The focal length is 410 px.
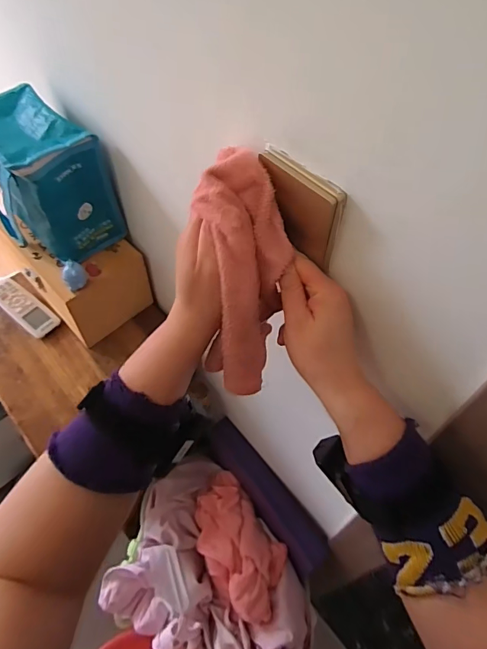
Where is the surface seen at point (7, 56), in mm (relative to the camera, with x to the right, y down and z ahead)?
(-778, -893, 1263)

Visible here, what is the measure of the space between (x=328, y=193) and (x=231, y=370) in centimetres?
17.2

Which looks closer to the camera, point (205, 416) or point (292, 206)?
point (292, 206)

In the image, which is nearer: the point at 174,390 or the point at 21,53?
the point at 174,390

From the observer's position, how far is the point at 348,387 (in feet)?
1.091

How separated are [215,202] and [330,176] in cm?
9.2

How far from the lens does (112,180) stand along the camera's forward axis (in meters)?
0.664

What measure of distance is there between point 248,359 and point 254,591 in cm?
62.9

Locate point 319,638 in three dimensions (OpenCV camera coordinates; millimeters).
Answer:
(226, 857, 1366)

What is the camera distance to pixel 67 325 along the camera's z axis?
0.832 m

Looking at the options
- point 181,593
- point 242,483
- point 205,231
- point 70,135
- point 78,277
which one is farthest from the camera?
point 242,483

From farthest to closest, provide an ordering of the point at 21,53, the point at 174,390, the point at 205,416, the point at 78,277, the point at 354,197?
the point at 21,53, the point at 78,277, the point at 205,416, the point at 174,390, the point at 354,197

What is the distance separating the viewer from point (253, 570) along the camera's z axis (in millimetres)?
844

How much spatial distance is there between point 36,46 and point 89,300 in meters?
1.162

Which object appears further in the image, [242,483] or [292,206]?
[242,483]

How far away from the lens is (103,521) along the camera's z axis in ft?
1.231

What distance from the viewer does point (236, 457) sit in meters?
0.946

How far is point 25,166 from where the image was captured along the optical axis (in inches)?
20.98

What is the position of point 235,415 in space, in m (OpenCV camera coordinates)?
(-0.011, 0.176, 0.939)

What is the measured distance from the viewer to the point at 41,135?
58.0 centimetres

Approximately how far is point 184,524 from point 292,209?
76.5 cm

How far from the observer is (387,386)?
409 millimetres

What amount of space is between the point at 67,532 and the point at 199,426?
0.404 feet
